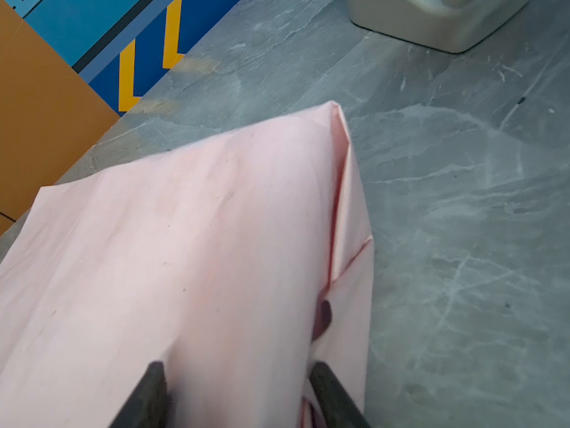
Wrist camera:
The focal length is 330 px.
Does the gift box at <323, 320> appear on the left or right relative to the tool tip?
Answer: right
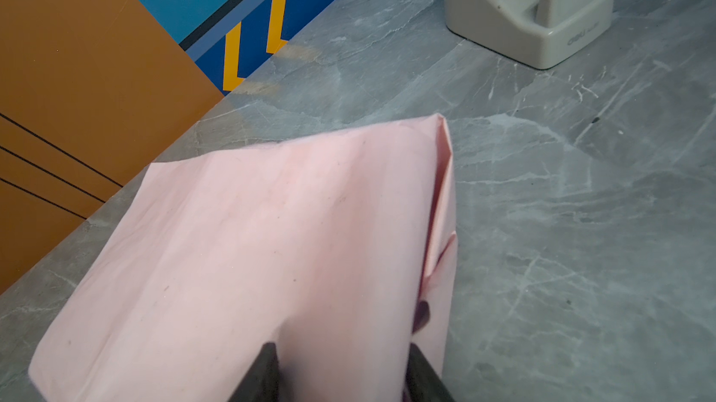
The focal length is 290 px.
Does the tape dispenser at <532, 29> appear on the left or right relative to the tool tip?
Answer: right
